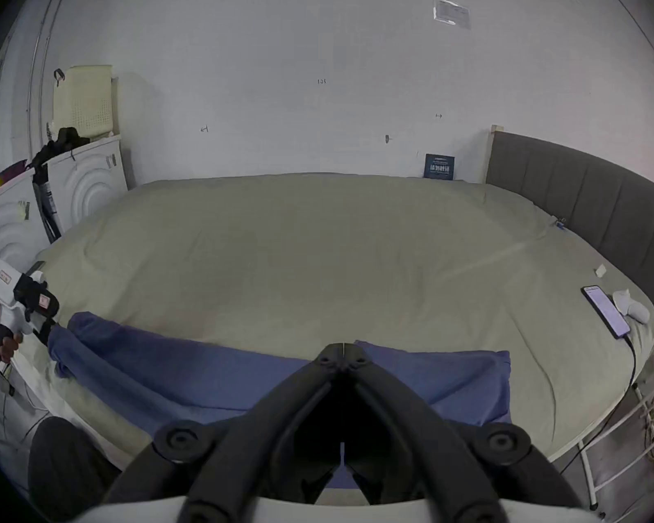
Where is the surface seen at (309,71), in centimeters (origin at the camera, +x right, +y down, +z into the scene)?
(-10.5, -91.2, 87.4)

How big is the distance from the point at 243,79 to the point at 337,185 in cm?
76.7

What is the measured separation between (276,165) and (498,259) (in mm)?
1096

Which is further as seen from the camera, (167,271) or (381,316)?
(167,271)

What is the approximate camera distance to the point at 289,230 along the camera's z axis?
1.803ft

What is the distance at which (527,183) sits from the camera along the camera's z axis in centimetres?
70.2

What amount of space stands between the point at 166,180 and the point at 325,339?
1.40 meters

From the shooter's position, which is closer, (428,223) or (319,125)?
(428,223)

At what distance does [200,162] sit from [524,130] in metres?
1.98

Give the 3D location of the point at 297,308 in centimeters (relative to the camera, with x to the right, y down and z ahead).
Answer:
(-4.5, 7.1, 34.6)

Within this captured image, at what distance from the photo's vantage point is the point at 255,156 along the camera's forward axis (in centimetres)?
112.0

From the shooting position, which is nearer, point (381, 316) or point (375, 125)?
point (381, 316)

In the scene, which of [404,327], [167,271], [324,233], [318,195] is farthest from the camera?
[318,195]

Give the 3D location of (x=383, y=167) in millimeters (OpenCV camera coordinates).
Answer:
(294, -496, 1138)

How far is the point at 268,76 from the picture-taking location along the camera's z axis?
2.911 feet

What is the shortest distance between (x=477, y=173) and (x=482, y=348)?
4.112ft

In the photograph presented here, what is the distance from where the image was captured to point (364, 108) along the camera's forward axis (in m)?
0.97

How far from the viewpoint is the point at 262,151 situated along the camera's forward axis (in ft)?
3.62

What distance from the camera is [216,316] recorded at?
12.87 inches

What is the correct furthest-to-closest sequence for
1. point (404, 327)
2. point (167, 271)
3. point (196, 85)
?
point (196, 85) → point (167, 271) → point (404, 327)

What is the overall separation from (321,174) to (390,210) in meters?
0.56

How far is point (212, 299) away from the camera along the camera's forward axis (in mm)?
354

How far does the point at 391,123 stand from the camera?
39.73 inches
